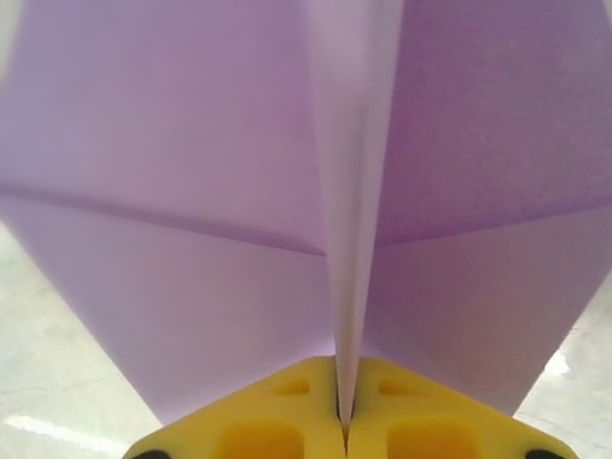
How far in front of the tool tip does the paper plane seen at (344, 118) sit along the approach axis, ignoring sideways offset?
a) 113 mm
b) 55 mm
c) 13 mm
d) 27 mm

d)

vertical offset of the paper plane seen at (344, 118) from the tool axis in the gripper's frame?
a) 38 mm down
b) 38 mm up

b)

